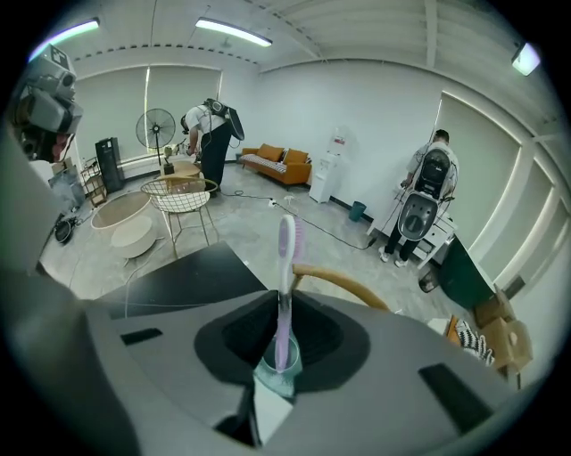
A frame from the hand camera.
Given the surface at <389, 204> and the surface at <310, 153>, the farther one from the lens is the surface at <310, 153>.
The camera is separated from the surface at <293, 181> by 2.53 m.
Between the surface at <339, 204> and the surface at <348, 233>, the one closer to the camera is the surface at <348, 233>.
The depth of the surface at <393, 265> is 1.37 m.
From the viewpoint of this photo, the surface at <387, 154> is 1.60 m away.
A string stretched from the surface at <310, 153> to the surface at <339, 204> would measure 1.18 m.
